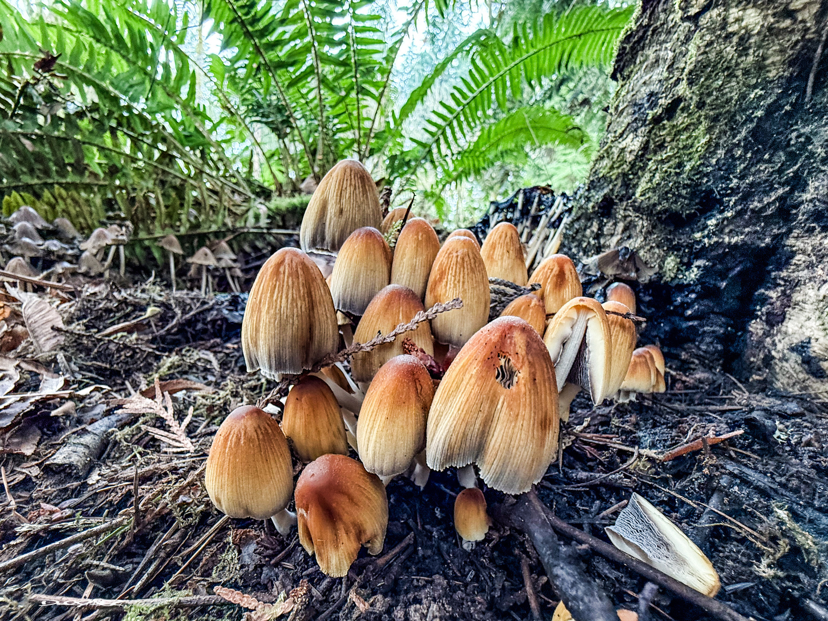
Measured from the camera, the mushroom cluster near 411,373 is 4.9 inches away.
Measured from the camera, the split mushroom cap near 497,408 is 4.5 inches away.
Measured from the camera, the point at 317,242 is 6.6 inches away.
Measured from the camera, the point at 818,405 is 6.3 inches away.
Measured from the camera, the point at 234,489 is 4.7 inches away.
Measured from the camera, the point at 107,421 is 7.1 inches away.
